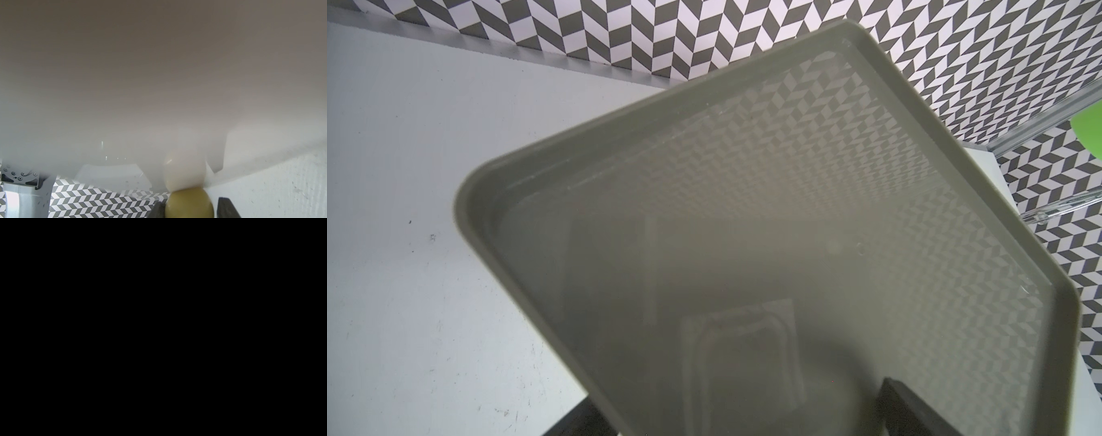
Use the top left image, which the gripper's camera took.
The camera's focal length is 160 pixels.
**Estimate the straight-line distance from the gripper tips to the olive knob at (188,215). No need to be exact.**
2 cm

